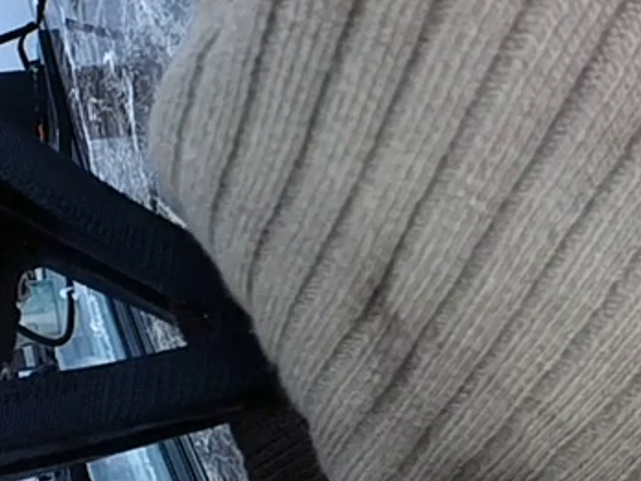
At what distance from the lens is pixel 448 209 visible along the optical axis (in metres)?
0.069

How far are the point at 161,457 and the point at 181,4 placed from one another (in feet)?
0.647

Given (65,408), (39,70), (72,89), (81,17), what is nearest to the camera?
(65,408)

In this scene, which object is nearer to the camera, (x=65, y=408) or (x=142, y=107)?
(x=65, y=408)

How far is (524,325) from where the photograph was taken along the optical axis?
0.208ft

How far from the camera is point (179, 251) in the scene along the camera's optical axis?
0.101 m

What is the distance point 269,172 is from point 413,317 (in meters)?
0.029

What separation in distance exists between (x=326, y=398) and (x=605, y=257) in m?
0.049

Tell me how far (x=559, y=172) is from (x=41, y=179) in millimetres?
77

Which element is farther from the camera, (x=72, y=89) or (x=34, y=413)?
(x=72, y=89)

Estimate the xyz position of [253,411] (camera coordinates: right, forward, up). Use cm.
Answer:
(-1.1, 10.0, -2.8)

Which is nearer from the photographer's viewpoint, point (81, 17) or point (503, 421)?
point (503, 421)

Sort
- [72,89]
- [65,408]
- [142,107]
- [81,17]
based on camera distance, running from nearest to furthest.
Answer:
[65,408] → [142,107] → [81,17] → [72,89]

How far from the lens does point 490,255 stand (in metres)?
0.066

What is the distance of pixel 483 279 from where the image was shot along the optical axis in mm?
67

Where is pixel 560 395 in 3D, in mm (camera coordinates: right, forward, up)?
(25, 60, -16)

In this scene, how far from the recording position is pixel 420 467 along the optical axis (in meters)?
0.078

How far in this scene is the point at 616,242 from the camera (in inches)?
2.06

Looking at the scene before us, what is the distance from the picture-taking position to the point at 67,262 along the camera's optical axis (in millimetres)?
113

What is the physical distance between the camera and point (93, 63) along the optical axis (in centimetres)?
29.5

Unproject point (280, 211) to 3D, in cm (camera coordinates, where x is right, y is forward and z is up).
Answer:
(-0.6, 8.9, 0.4)

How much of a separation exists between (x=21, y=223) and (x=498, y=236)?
83 millimetres
